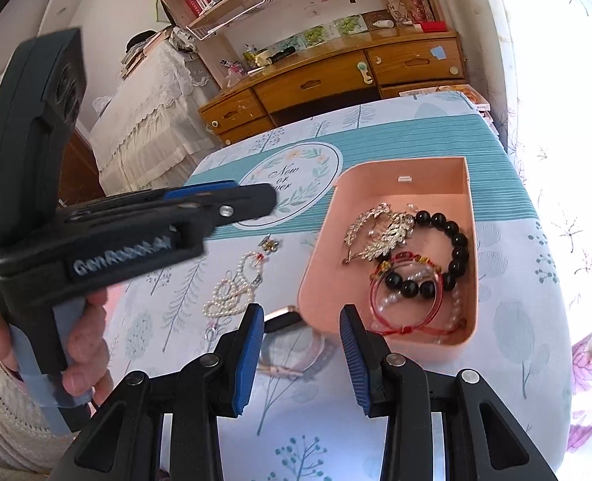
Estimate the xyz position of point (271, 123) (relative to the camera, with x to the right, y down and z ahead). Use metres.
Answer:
(-0.111, -0.520, 1.048)

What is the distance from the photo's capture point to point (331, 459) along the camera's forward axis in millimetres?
131

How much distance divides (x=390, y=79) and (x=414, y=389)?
3.105 feet

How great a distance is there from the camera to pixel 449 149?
0.270m

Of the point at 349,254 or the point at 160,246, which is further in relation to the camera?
the point at 349,254

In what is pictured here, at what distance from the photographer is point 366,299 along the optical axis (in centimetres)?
20.1

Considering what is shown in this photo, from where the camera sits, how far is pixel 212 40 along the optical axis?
105.5 centimetres

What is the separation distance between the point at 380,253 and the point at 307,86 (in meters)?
0.889

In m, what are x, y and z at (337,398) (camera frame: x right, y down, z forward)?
(0.031, 0.118, 0.162)

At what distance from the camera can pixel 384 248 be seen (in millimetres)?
202

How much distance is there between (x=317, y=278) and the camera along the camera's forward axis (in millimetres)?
202

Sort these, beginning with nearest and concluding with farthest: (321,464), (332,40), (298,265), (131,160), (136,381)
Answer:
(136,381), (321,464), (298,265), (332,40), (131,160)

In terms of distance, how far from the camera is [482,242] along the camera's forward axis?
0.182 meters

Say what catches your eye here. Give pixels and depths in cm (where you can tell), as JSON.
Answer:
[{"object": "pearl necklace", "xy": [230, 293]}, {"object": "cloth", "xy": [510, 297], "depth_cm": 14.2}]

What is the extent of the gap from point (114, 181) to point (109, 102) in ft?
2.169

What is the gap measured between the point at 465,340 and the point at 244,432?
7.37 inches

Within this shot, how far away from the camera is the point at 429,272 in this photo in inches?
6.66

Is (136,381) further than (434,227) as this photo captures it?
No
